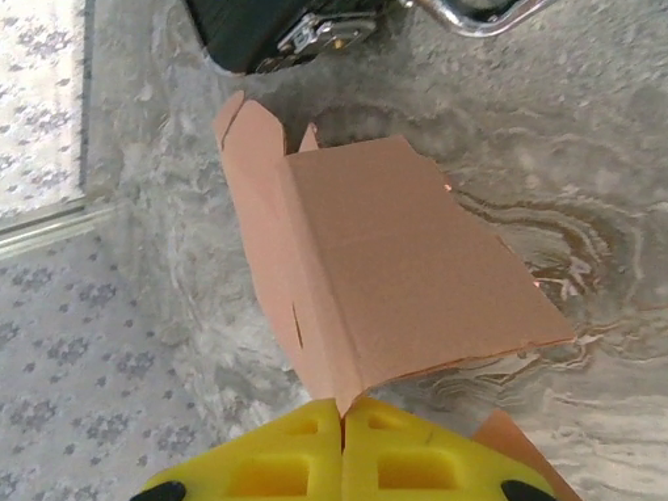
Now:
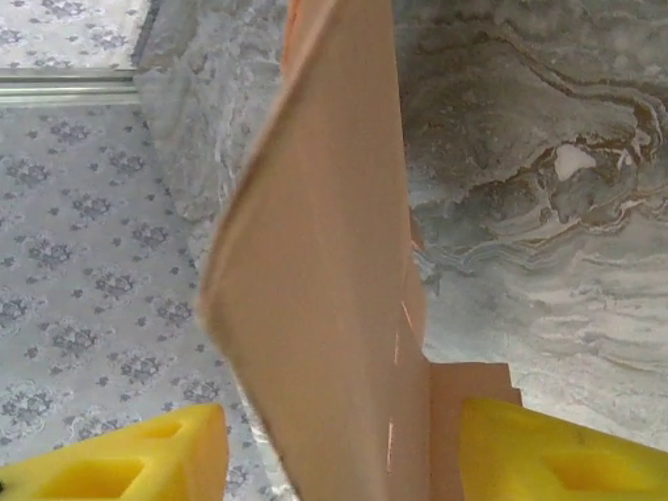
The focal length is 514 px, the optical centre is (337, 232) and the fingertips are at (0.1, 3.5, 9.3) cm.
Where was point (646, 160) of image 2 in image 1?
[591, 291]
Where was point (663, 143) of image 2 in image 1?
[605, 272]
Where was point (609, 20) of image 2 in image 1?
[507, 137]
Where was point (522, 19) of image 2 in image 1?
[417, 138]
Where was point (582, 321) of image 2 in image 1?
[573, 466]
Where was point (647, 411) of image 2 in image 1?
out of view
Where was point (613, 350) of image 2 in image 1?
out of view
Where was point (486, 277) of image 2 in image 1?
[459, 412]
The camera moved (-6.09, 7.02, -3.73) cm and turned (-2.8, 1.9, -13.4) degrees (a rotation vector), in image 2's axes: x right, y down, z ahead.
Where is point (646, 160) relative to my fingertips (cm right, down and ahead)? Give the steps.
Same point in image 1: (591, 291)
Lens distortion: small
With the camera's turn undone = (591, 291) rotated by (2.8, -1.9, 13.4) degrees = (551, 319)
Disparity in y = 319 − 160 = 159 px
Pixels from centre = 319 − 232 = 87 px
Depth = (focal length × move down − pixels from centre × move ahead) / disparity = (514 × 7.02 − 87 × (-3.73)) / 159 = (3608.28 − (-324.51)) / 159 = 3932.79 / 159 = 24.7 cm
Right of the camera ≈ 15.0 cm
Down from the camera ≈ -3.5 cm
Offset = (right, down, depth) − fingertips = (15.0, -3.5, 24.7) − (0.1, 3.5, 9.3) = (14.9, -7.0, 15.4) cm
Would closing now pinch that exact spot? no
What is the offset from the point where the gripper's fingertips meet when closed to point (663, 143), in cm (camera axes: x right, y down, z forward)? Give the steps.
Same point in image 1: (605, 272)
Lens distortion: small
With the camera's turn undone = (605, 272) rotated by (2.8, -1.9, 13.4) degrees = (569, 304)
Disparity in y = 304 − 143 = 161 px
Pixels from centre = 304 − 232 = 72 px
Depth = (focal length × move down − pixels from centre × move ahead) / disparity = (514 × 7.02 − 72 × (-3.73)) / 161 = (3608.28 − (-268.56)) / 161 = 3876.84 / 161 = 24.1 cm
Right of the camera ≈ 15.5 cm
Down from the camera ≈ -4.2 cm
Offset = (right, down, depth) − fingertips = (15.5, -4.2, 24.1) − (0.1, 3.5, 9.3) = (15.4, -7.7, 14.8) cm
Would closing now pinch that exact spot? no
